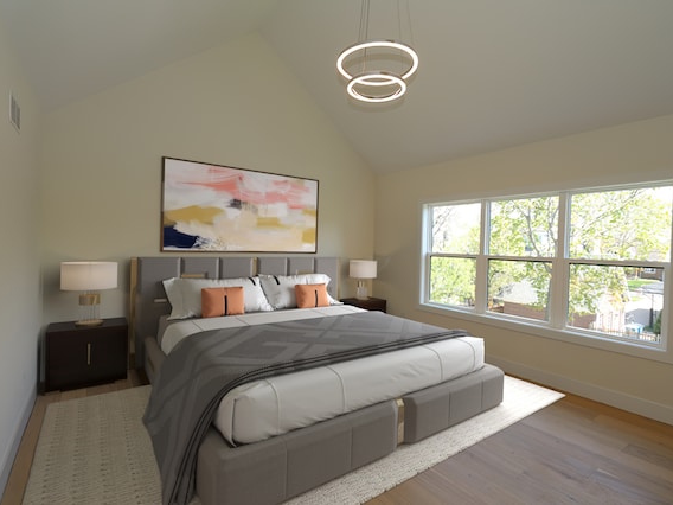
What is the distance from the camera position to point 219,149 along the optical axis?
4212 mm

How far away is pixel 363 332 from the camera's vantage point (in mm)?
2860

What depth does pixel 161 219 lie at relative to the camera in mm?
3904

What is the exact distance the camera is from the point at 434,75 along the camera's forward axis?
3.59m

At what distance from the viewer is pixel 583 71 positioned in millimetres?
2845

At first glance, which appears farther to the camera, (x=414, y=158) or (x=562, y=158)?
(x=414, y=158)

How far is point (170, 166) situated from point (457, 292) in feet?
12.0

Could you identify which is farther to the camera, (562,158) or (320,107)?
(320,107)

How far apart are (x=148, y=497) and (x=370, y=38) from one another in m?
4.06

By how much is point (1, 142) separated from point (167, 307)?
2148 millimetres

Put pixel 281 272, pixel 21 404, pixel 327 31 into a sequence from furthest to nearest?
pixel 281 272 > pixel 327 31 > pixel 21 404

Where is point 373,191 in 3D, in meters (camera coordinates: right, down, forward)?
(0.60, -0.96, 5.66)

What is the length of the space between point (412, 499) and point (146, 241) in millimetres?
3384

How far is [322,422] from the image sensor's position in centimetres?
202

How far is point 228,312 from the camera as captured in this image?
3.54 metres

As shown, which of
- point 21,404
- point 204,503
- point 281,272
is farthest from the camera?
point 281,272

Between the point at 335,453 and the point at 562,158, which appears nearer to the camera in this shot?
the point at 335,453

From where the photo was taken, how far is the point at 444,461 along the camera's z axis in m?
2.22

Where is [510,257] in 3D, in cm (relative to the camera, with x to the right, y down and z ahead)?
(195, 6, 396)

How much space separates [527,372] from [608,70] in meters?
2.85

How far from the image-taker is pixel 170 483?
5.95 feet

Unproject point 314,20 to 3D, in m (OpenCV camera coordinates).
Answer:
(-0.22, -2.43, 3.81)

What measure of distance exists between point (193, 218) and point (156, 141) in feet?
2.82
